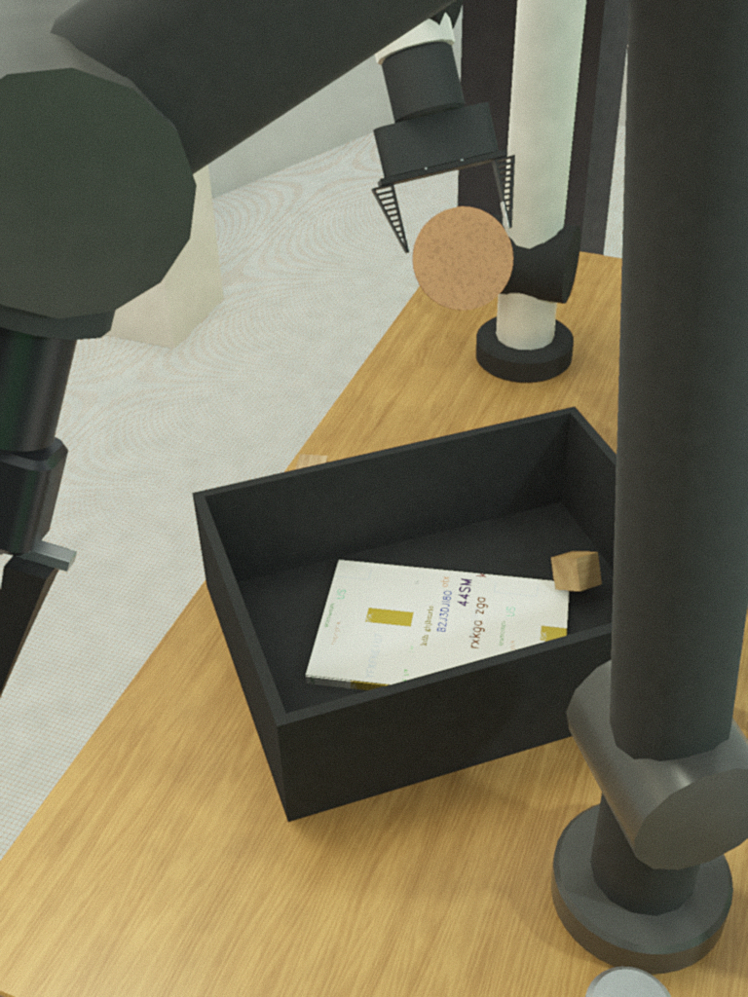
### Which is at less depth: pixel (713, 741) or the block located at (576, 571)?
Of pixel (713, 741) and the block located at (576, 571), the one in front from the camera's view is pixel (713, 741).

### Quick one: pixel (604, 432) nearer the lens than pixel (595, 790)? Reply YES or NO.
NO

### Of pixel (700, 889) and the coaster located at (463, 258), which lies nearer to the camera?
For pixel (700, 889) versus the coaster located at (463, 258), closer to the camera is pixel (700, 889).

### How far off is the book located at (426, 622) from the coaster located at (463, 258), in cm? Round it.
Measured point to point, the coaster located at (463, 258) and the book located at (426, 622) are 34 centimetres apart.

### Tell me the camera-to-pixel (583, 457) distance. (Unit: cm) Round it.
Pixel (583, 457) has a depth from the camera of 117 centimetres.

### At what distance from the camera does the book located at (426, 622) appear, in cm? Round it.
The camera sees the book located at (426, 622) at a depth of 110 centimetres.

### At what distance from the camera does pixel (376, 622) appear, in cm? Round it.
From the viewpoint of this photo, pixel (376, 622) is 110 centimetres away.

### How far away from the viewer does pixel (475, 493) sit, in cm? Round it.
The distance from the camera to pixel (475, 493) is 120 centimetres.

